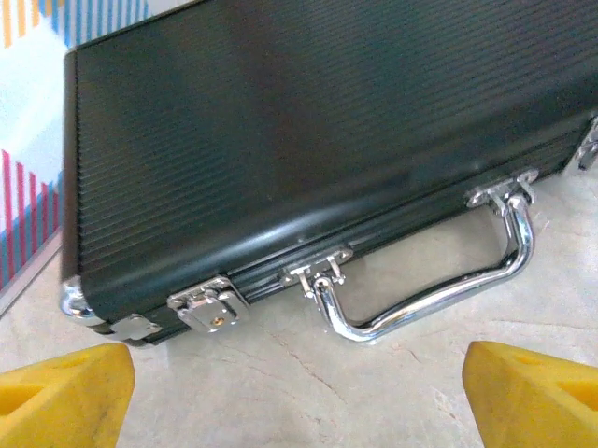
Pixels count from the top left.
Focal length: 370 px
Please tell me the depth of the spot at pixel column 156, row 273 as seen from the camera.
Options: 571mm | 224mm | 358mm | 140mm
140mm
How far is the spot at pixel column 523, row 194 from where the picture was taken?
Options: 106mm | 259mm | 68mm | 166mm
166mm
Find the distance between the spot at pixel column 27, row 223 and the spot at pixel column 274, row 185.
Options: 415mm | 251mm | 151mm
251mm
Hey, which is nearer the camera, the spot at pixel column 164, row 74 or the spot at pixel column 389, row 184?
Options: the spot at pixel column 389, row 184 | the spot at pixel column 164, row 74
the spot at pixel column 389, row 184
